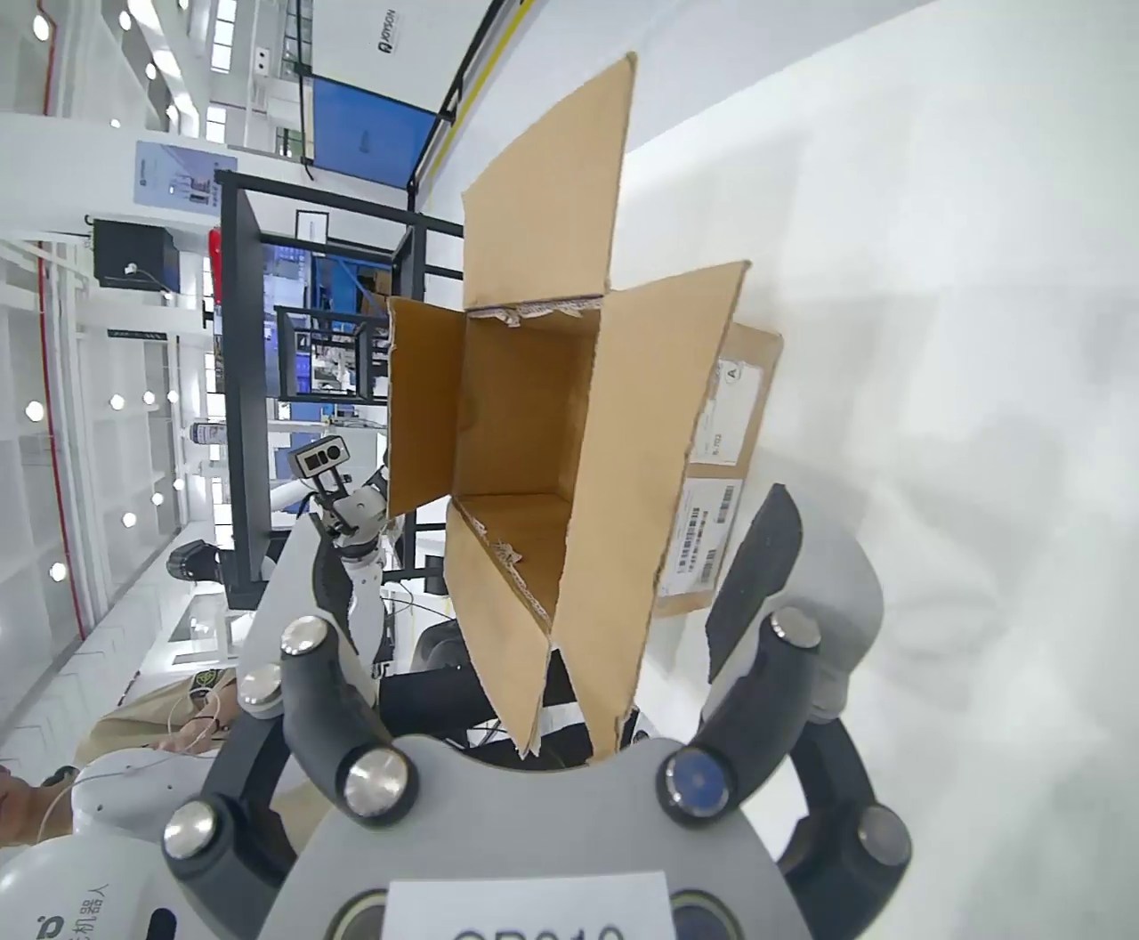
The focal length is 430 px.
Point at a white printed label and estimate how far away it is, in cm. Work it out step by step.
Location: (713, 523)
Edge pixels: (686, 593), (715, 478)
Size in pixels = √((715 − 686)² + (593 − 478)²) = 119 px
True size ≈ 10.0 cm
Distance from the camera = focal length × true size ÷ size in pixels = 430 × 10.0 ÷ 119 = 36.1 cm
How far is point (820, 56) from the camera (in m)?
0.28
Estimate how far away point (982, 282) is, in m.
0.21
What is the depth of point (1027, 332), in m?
0.20
